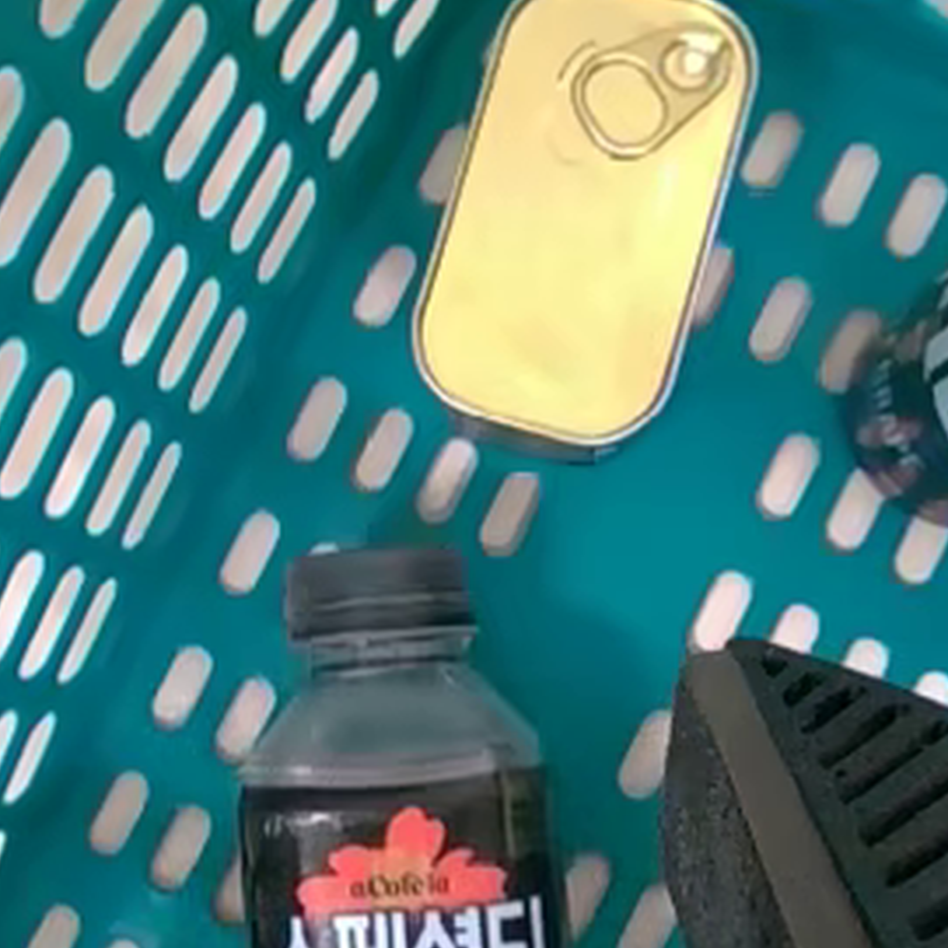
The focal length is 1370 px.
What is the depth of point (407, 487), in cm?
33.7
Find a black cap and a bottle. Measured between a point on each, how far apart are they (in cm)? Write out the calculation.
Black cap: pixel (344, 592), depth ~ 28.0 cm
Bottle: pixel (407, 900), depth ~ 26.0 cm
Difference across the image ~ 5.9 cm
Depth difference = 28.0 - 26.0 = 2.0 cm
Straight-line distance = sqrt(difference across the image**2 + depth difference**2) = sqrt(5.9**2 + 2.0**2) = 6.2 cm
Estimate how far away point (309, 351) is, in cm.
34.0
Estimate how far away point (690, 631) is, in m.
0.328
